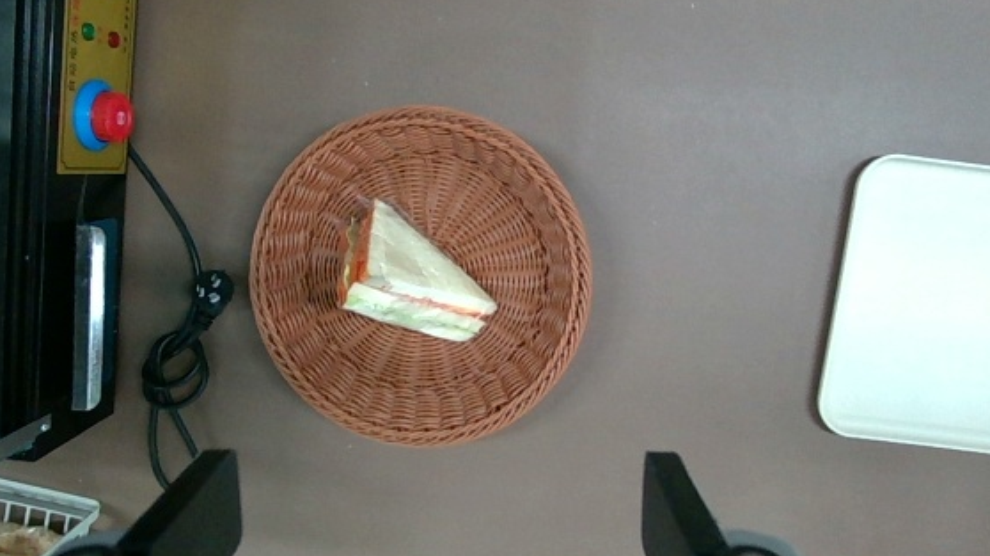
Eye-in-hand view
The off-center distance of the sandwich near column 400, row 283 from the gripper centerline is 6.0 centimeters left.
In the pointing direction, the distance still to close between the jaws and the sandwich near column 400, row 283 is 36.0 centimeters.
